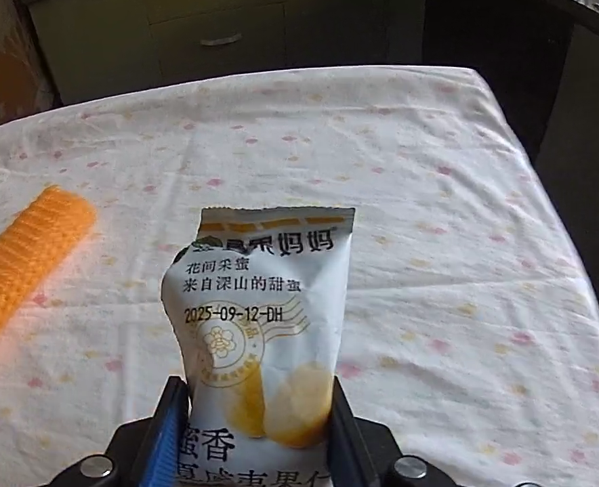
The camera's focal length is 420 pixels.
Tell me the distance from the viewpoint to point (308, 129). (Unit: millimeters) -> It's 334 mm away.
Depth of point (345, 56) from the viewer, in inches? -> Estimated at 58 in.
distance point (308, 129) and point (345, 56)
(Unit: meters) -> Estimated: 1.32 m.
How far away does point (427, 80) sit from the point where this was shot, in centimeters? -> Point (427, 80) sits about 36 cm away.
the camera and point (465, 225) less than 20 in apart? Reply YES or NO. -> YES
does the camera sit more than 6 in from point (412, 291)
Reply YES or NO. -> YES
